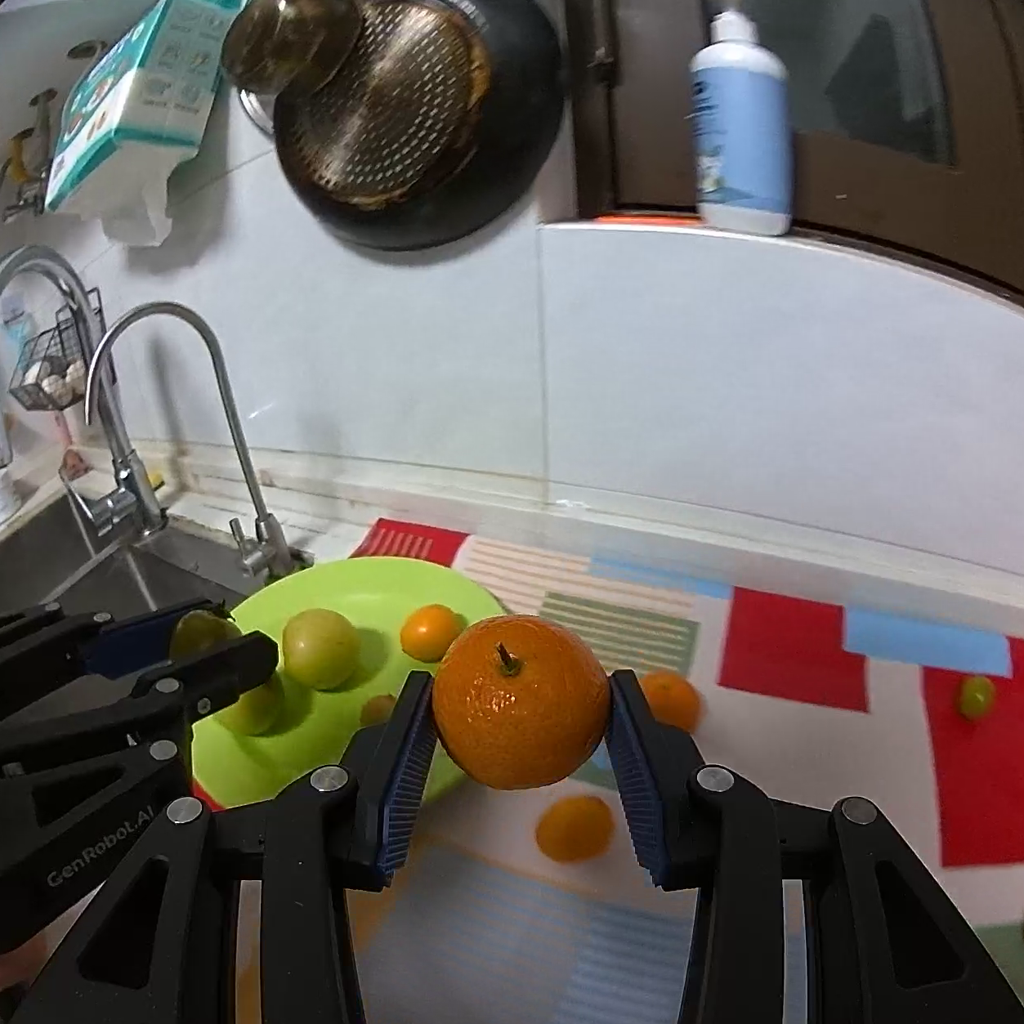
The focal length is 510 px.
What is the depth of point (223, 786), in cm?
21.0
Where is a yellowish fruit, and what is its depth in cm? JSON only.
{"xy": [319, 643], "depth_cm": 26.6}
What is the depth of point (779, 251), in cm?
22.3
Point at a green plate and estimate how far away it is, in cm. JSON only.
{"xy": [374, 592], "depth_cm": 35.0}
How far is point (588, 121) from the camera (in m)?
0.26
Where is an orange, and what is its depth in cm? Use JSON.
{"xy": [520, 691], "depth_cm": 9.7}
